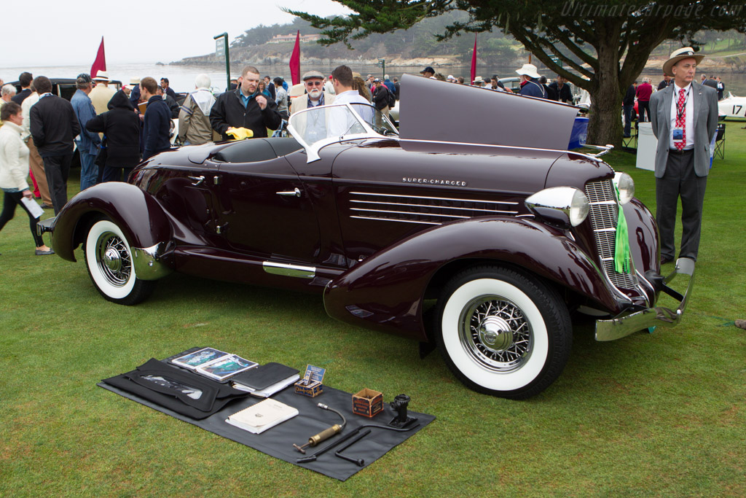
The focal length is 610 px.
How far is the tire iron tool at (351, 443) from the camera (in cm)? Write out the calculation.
Opposite edges: (366, 429), (359, 466)
True size parallel to the image plane ≈ 18.3 cm
Size in pixels = √((366 - 359)² + (466 - 429)²) = 38 px
Distance from the camera = focal length × true size / size in pixels = 610 × 18.3 / 38 = 293.8 cm
